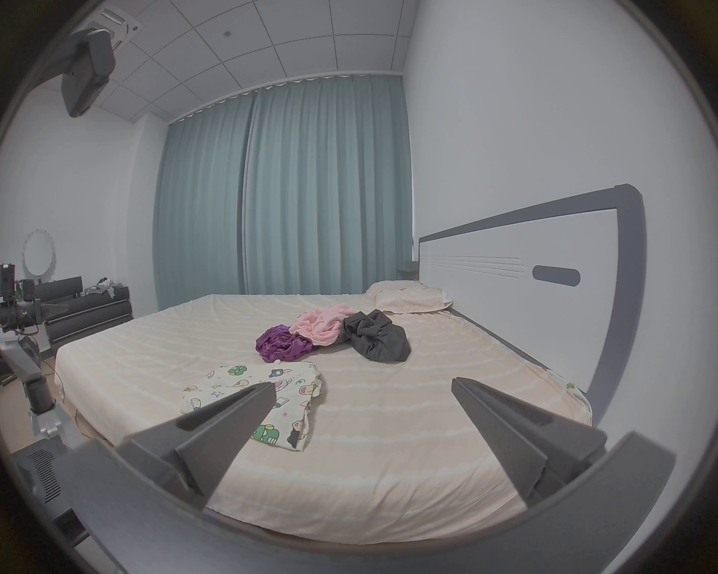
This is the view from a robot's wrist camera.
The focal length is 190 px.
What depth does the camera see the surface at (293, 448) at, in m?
0.25
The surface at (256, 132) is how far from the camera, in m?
1.64
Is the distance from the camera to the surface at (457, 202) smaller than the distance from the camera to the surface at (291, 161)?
yes
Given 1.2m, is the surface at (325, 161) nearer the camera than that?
no
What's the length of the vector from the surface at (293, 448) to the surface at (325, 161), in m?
2.09
